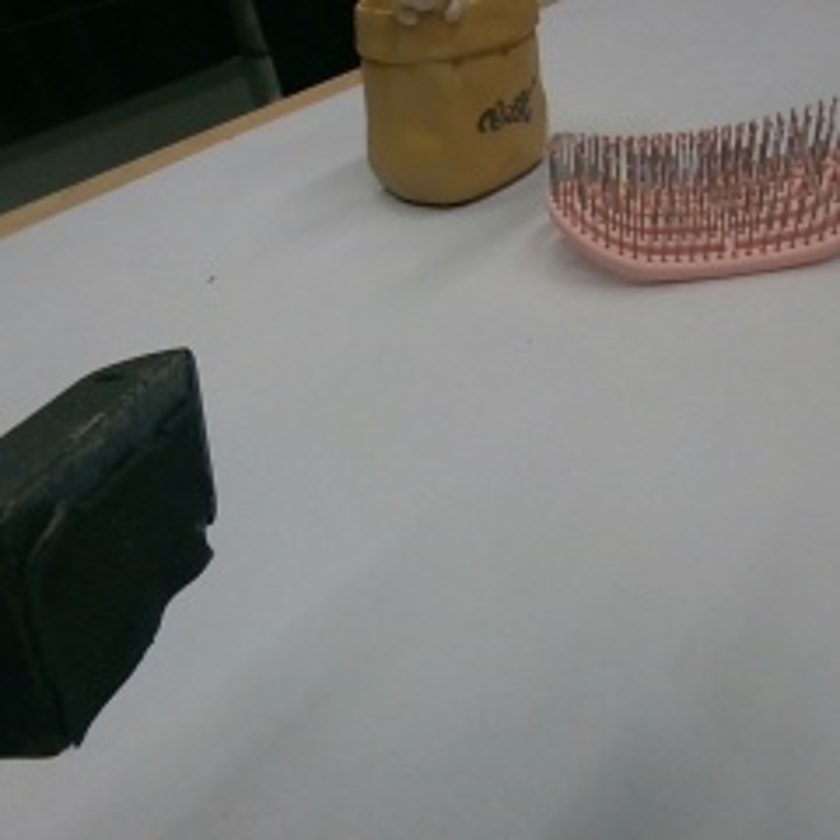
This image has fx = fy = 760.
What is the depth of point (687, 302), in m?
0.26
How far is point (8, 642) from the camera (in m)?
0.07
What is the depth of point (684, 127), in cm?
37.4
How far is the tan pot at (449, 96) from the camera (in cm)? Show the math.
Real size ≈ 7.8 cm
Opposite edges: (366, 105), (544, 95)
Apparent size = √((544 − 366)² + (105 − 95)²) = 178 px
Distance from the camera = focal length × real size ÷ apparent size = 760 × 7.8 ÷ 178 = 33.3 cm
